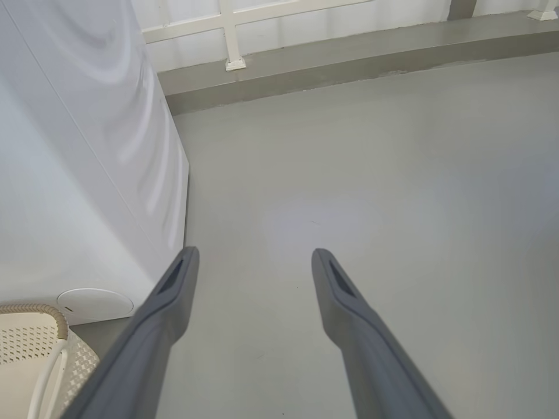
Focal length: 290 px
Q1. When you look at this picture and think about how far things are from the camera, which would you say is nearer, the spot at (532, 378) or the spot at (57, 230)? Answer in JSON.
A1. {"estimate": "spot at (57, 230)"}

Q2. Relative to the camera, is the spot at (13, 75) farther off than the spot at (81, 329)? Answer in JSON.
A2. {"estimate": false}

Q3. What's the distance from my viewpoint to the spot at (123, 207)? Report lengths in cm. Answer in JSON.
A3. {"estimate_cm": 29.4}

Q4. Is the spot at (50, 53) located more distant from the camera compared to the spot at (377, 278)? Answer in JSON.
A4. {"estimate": false}

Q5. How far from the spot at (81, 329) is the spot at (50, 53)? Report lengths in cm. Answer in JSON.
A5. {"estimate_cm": 38.5}

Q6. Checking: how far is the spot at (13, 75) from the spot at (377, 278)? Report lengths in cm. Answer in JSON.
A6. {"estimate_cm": 45.2}

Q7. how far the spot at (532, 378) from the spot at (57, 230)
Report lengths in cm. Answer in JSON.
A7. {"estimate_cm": 51.7}

